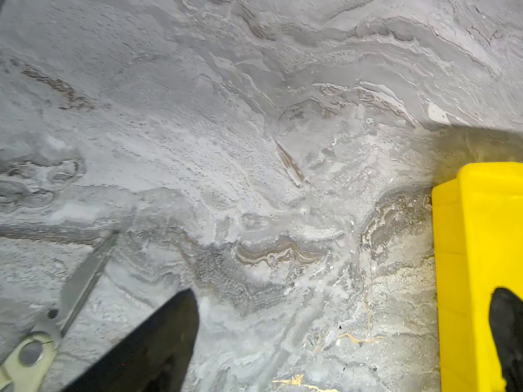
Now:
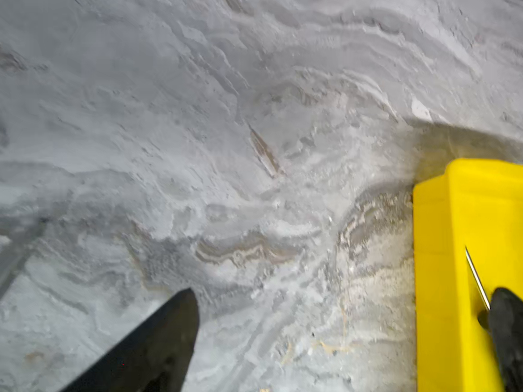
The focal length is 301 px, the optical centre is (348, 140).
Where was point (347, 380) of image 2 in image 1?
[373, 369]
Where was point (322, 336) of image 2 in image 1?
[349, 329]
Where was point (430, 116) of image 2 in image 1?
[447, 118]
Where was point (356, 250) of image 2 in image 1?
[378, 250]
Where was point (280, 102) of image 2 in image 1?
[302, 117]
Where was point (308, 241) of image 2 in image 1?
[333, 243]
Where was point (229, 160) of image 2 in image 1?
[260, 174]
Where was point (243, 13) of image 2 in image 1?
[265, 39]
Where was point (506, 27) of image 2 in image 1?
out of view
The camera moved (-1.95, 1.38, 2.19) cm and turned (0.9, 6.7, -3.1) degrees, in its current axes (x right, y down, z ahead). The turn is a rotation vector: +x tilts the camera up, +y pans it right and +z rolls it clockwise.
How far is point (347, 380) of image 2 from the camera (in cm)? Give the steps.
Match in image 1: (373, 369)
Lens distortion: small, but non-square pixels can throw off triangulation
Estimated depth ≈ 24.9 cm
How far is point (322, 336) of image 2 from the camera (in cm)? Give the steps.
Match in image 1: (349, 329)
Lens distortion: small, but non-square pixels can throw off triangulation
Estimated depth ≈ 25.3 cm
